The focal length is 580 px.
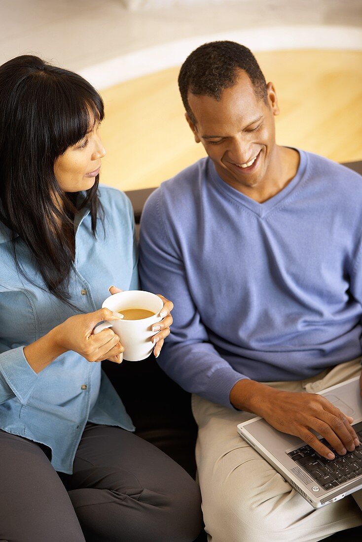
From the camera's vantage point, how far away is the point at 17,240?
4.28 ft

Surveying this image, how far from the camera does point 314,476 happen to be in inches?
45.4

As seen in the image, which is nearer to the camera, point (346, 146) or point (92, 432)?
point (92, 432)

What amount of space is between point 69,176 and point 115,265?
0.26 m

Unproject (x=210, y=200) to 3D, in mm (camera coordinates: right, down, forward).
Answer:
(76, -181, 1492)

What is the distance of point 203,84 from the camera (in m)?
1.35

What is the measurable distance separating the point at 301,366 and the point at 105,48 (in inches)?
67.8

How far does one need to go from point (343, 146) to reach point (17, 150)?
2.40 meters

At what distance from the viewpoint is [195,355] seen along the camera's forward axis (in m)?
1.46

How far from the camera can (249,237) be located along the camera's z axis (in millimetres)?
1454

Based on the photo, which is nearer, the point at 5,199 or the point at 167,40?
the point at 5,199

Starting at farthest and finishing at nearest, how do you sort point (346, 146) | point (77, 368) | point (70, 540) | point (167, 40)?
point (346, 146) → point (167, 40) → point (77, 368) → point (70, 540)

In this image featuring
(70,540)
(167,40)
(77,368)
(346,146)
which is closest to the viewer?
(70,540)

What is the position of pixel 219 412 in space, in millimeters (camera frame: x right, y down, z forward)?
(96, 355, 1465)

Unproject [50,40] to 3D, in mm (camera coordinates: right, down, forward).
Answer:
(-512, -904, 2289)

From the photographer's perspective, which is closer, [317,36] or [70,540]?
[70,540]

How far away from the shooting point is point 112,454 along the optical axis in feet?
4.47

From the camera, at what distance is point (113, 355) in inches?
44.4

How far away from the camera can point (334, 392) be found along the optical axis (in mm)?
1370

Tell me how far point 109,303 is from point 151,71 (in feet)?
6.41

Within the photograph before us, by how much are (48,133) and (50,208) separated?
0.17m

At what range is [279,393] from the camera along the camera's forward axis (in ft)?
4.32

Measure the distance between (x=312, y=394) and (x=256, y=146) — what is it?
59 centimetres
